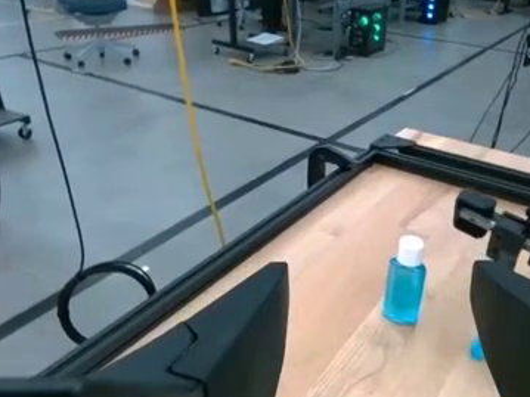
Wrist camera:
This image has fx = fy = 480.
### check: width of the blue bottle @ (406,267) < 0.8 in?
No.

